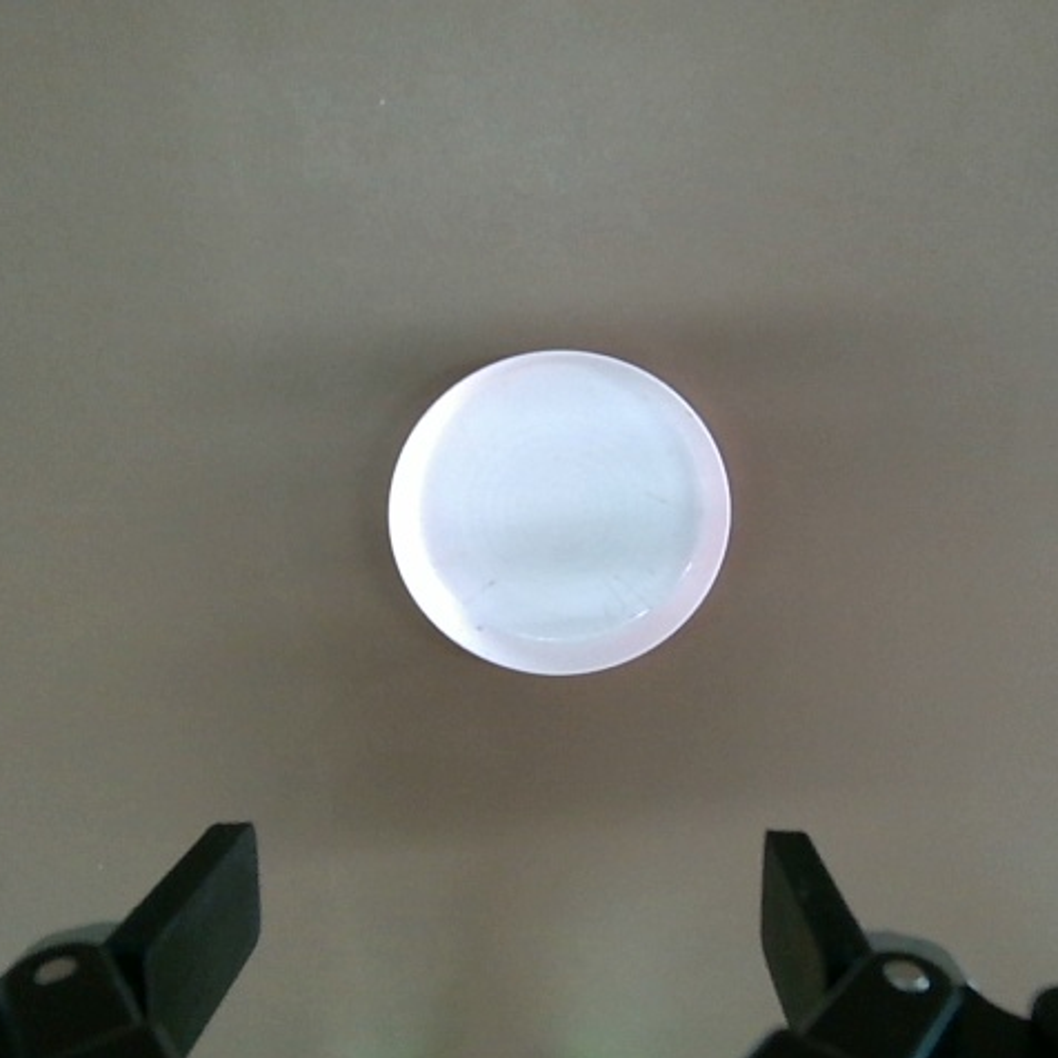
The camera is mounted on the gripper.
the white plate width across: 7.2 inches
